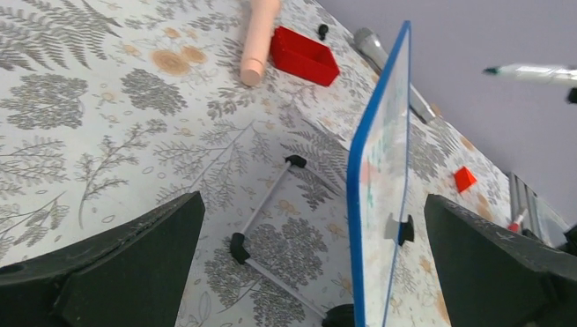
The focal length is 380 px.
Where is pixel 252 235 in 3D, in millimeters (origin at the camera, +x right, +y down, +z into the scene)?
(-31, 62, 334)

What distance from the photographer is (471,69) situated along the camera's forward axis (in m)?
0.766

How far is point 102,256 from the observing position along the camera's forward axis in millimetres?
86

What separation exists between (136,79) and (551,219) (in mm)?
844

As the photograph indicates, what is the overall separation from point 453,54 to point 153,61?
0.621m

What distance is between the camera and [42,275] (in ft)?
0.233

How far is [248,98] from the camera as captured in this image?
459 millimetres

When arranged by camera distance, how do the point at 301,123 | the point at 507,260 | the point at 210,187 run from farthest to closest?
the point at 301,123
the point at 210,187
the point at 507,260

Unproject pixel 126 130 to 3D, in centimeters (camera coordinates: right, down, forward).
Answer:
(-13.8, -2.8, 33.3)

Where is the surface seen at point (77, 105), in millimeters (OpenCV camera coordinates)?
(-173, -48, 322)

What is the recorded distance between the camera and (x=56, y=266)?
3.12 inches

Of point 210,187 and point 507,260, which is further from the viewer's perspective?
point 210,187

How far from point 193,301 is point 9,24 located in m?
0.285

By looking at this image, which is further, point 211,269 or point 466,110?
point 466,110

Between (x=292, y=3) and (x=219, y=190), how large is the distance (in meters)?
0.519

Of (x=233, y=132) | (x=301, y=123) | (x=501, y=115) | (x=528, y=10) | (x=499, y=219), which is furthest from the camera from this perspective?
(x=501, y=115)

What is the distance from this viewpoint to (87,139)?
1.006 ft

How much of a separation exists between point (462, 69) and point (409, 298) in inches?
22.42

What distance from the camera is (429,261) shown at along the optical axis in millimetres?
447

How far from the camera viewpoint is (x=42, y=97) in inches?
12.19

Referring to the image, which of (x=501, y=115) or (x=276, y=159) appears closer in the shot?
(x=276, y=159)

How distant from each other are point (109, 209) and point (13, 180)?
0.060 meters

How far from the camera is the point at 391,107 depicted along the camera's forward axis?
0.836 ft
